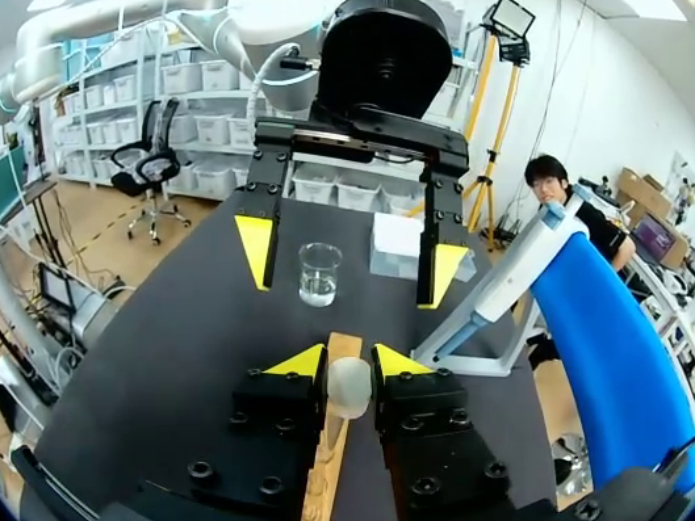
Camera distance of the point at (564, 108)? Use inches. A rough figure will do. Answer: Approximately 63 inches
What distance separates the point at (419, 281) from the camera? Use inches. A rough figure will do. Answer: Approximately 6 inches
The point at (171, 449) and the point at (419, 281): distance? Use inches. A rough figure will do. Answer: Approximately 13 inches
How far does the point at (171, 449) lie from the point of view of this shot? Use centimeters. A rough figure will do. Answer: Approximately 21 centimeters
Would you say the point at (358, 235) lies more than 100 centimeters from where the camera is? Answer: Nope
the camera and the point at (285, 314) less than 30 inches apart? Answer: Yep
